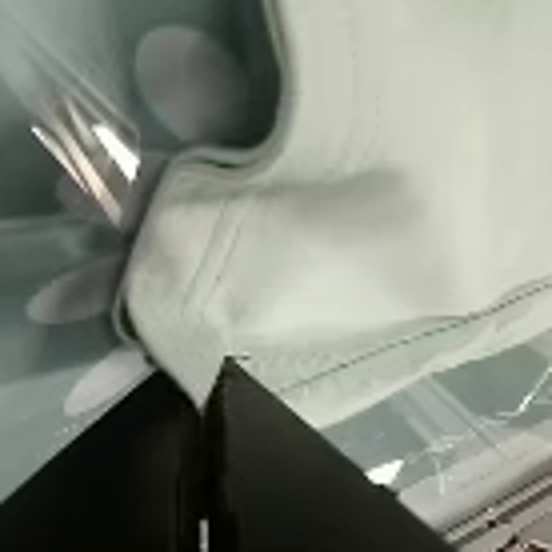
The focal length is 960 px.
The distance separating the surface at (206, 74) and the surface at (86, 182) is roughly 0.023 m.
From the viewpoint of this photo, the surface at (130, 230) is 0.149 m away.
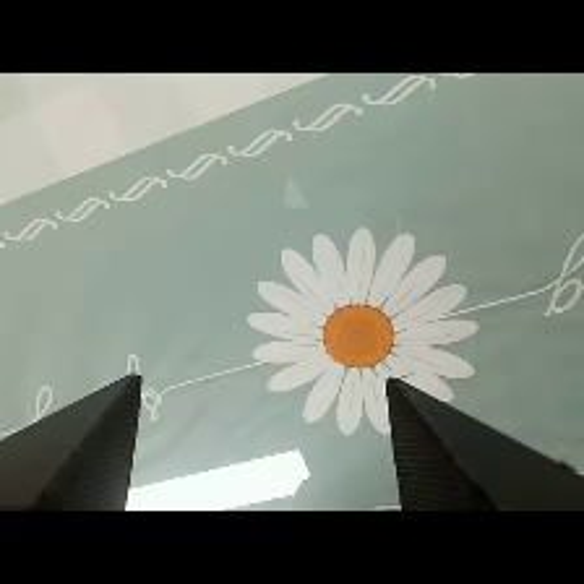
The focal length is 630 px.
The distance separating the surface at (191, 483) and the surface at (514, 144) is roughly 0.268 m.
From the viewpoint of this photo, the surface at (389, 368) is 0.340 m away.
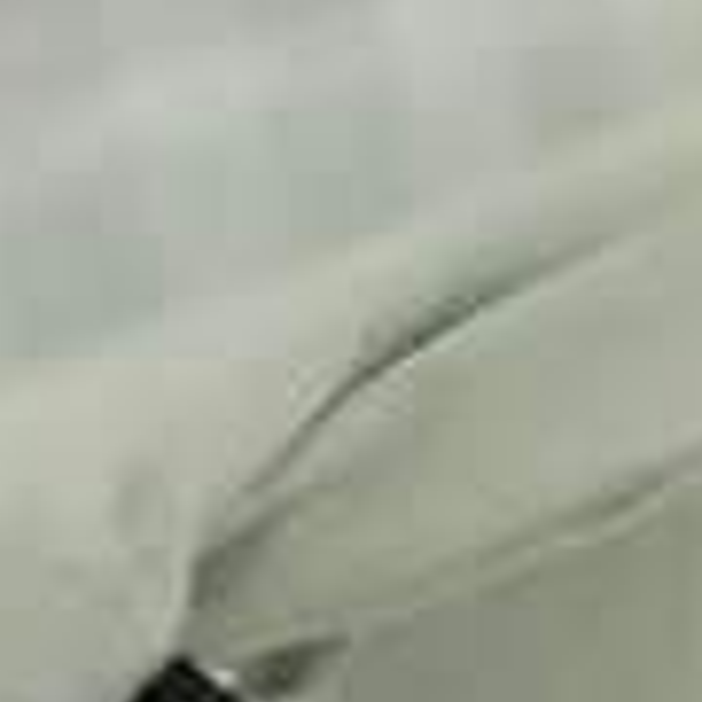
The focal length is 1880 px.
The distance separating the surface at (74, 222) and the surface at (175, 42) is roughly 0.050 m.
From the viewpoint of this photo, the surface at (206, 97) is 0.440 m away.
